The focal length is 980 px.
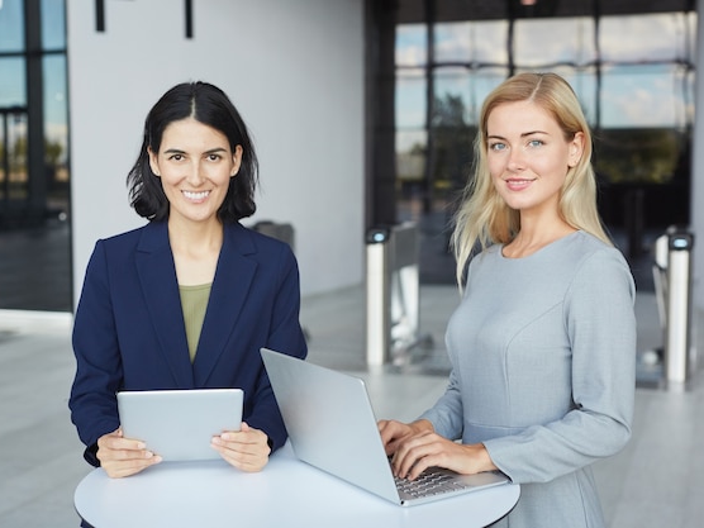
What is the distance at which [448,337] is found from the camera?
1958mm

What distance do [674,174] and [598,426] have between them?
1052 centimetres

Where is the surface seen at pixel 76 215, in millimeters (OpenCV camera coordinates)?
(-2301, -402, 8212)

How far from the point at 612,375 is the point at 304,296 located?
9.31 metres

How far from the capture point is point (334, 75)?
11.8 metres

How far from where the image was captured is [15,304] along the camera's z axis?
9.38m

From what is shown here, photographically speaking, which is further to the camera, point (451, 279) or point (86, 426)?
point (451, 279)

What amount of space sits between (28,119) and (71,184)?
5.16 feet

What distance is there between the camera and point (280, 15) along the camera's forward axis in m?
10.4

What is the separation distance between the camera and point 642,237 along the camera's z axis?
38.4 ft

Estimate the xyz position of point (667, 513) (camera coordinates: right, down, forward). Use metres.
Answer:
(1.33, 1.05, 4.10)

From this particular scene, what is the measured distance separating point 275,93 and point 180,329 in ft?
28.0

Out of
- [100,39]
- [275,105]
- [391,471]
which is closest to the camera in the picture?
[391,471]

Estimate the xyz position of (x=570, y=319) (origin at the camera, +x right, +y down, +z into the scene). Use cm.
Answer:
(39, 10, 174)

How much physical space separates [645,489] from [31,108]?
7167 mm

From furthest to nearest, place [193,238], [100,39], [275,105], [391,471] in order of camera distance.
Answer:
[275,105]
[100,39]
[193,238]
[391,471]

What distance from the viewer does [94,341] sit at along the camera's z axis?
2.02m

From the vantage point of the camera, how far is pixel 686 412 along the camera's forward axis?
19.1 feet

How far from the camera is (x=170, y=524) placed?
1618 mm

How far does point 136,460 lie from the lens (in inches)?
70.7

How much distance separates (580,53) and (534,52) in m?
0.56

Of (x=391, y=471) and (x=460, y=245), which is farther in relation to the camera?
(x=460, y=245)

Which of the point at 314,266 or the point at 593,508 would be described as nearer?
the point at 593,508
